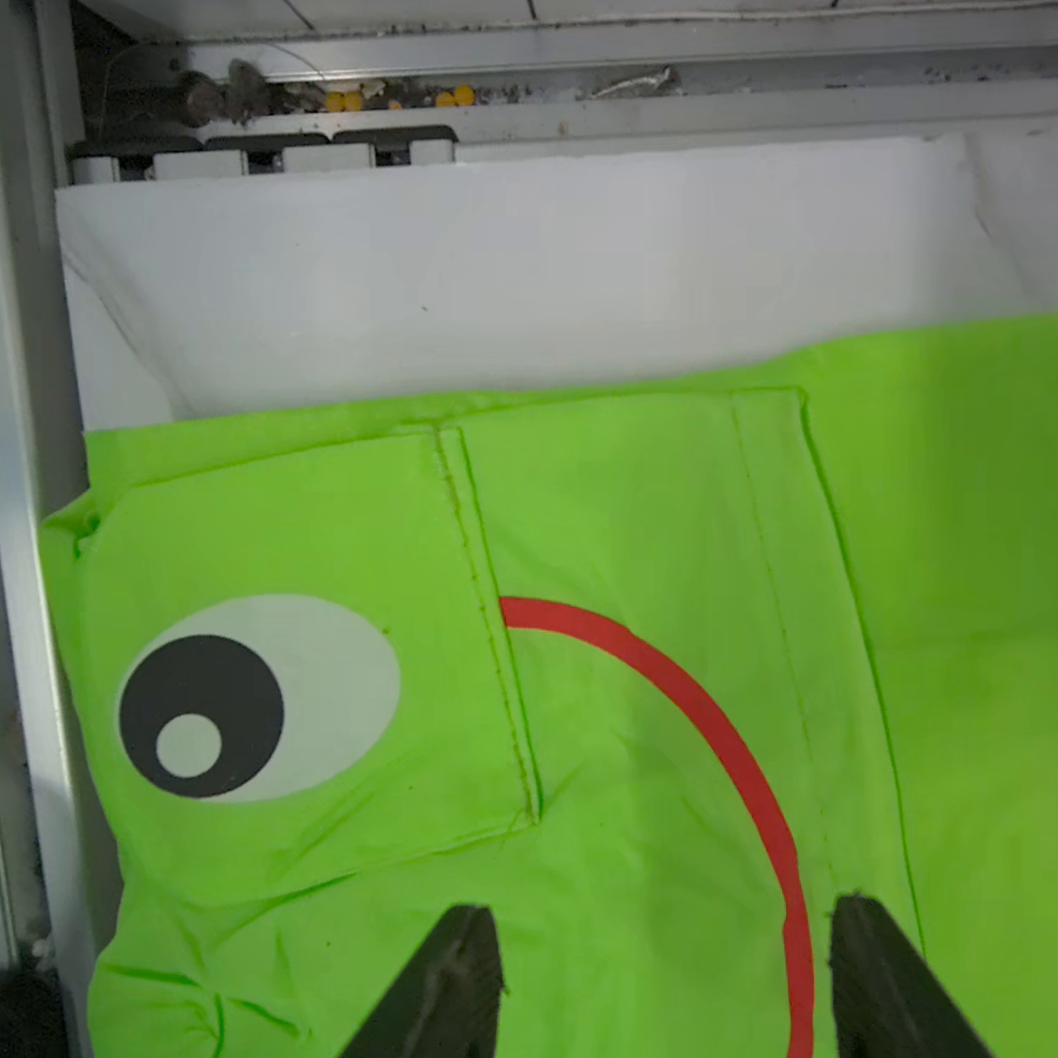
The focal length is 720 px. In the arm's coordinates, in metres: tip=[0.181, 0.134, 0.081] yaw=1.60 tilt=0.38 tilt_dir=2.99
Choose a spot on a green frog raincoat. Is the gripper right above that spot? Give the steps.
Green frog raincoat: pixel (637, 654)
Spot straight below the gripper: (609, 728)
Error right in the image ≈ 0.006 m
Error up in the image ≈ 0.016 m
Image right, in the arm's axes = (cos(yaw), sin(yaw)) = (cos(1.60), sin(1.60)) = (-0.029, 1.000)
Image up, in the arm's axes = (-sin(yaw), cos(yaw)) = (-1.000, -0.029)
Move = error right × image right + error up × image up = 0.006 × (-0.029, 1.000) + 0.016 × (-1.000, -0.029) = (-0.016, 0.006) m
Target = tip + move = (0.181, 0.134) + (-0.016, 0.006) = (0.165, 0.140) m
Length of the move = √((-0.016)² + 0.006²) = 0.017 m
Lined up (within 0.02 m)? 0.017 < 0.02, so yes
